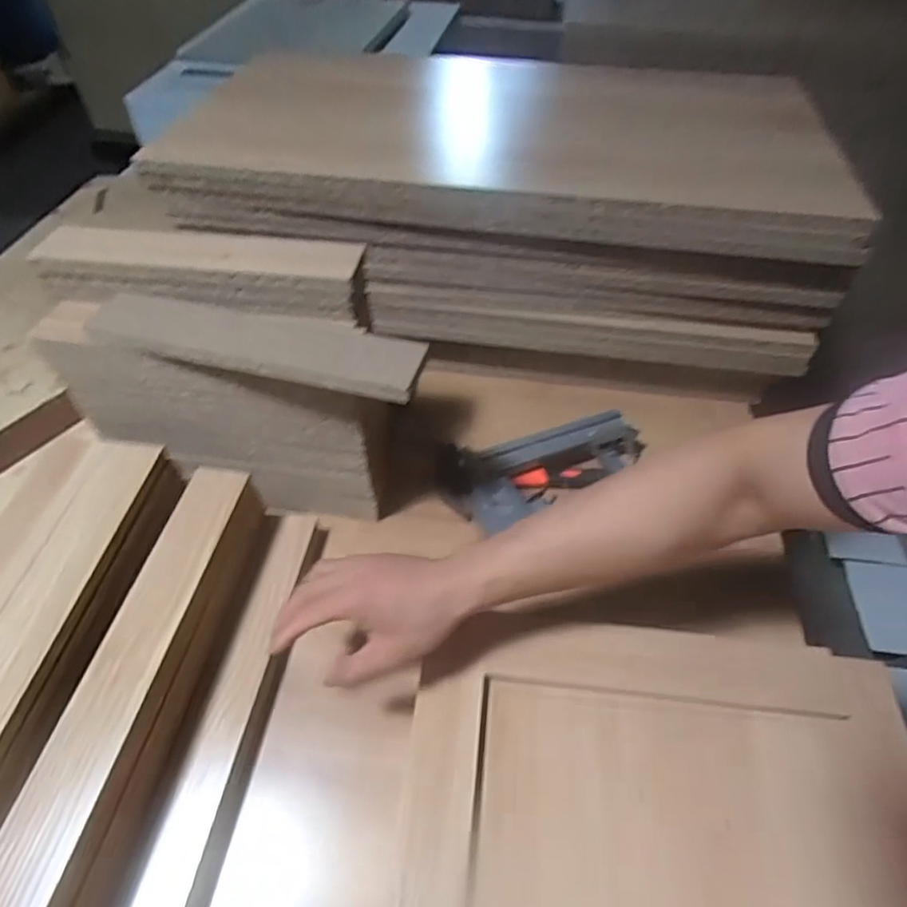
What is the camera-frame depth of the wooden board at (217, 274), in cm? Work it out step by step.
Edges: (29, 255), (364, 284)
True size parallel to the image plane ~ 30.6 cm
Size in pixels = sqrt((364 - 29)**2 + (284 - 255)**2) = 336 px
Focal length ~ 580 px
Distance = focal length * true size / size in pixels = 580 * 30.6 / 336 = 52.8 cm
